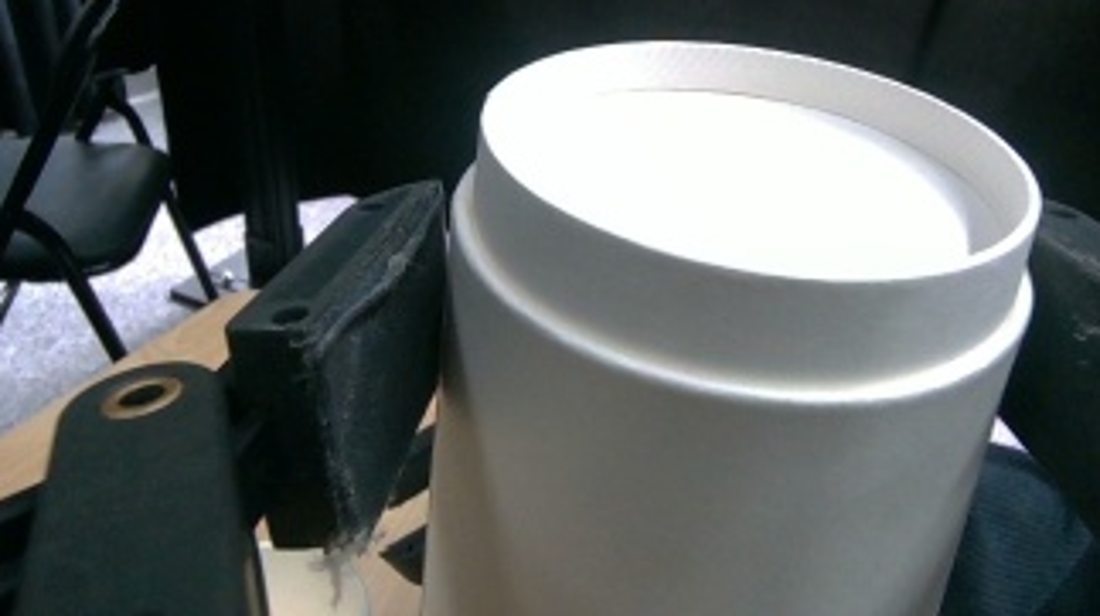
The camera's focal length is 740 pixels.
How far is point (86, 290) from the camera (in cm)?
95.3
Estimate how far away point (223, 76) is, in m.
1.374
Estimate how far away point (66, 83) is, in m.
0.832
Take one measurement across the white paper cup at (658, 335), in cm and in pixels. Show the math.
Physical size ≈ 5.7 cm
Endpoints: (455, 320), (1008, 362)
Size in the image = sqrt((1008 - 455)^2 + (362 - 320)^2) = 555 px
